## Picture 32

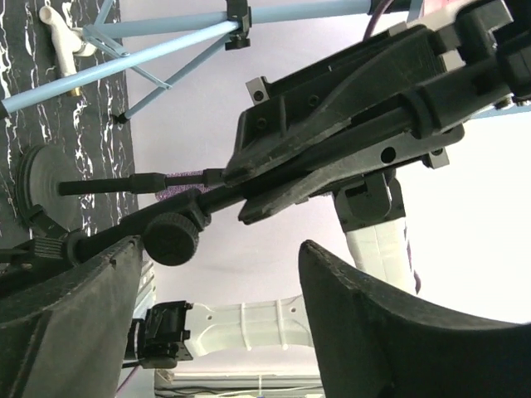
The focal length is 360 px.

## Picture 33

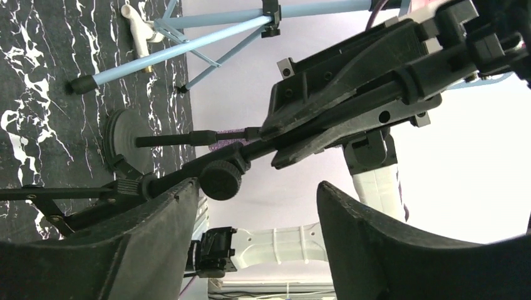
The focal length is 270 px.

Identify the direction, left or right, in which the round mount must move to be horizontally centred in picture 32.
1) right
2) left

1) right

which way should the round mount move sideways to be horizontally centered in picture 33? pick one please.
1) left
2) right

2) right

